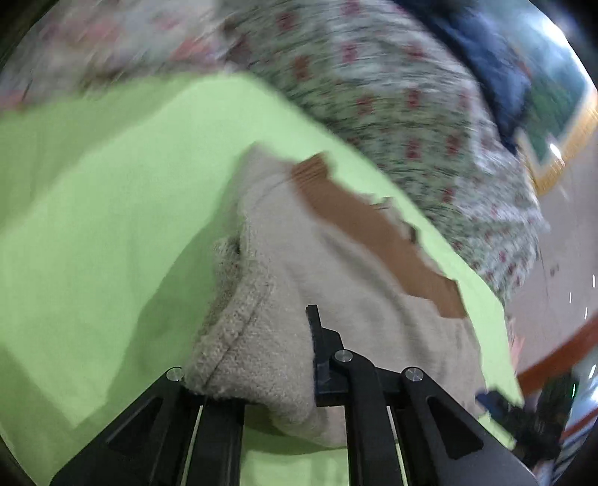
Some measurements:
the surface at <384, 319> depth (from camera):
20.3 centimeters
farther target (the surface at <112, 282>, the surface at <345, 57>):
the surface at <345, 57>
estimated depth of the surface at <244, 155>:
24.6 centimeters
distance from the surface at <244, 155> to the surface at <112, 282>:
19.6 centimeters
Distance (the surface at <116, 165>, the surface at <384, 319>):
28.5 centimeters
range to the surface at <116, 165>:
14.7 centimeters
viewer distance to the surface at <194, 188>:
18.6 centimeters
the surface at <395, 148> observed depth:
41.9 centimeters
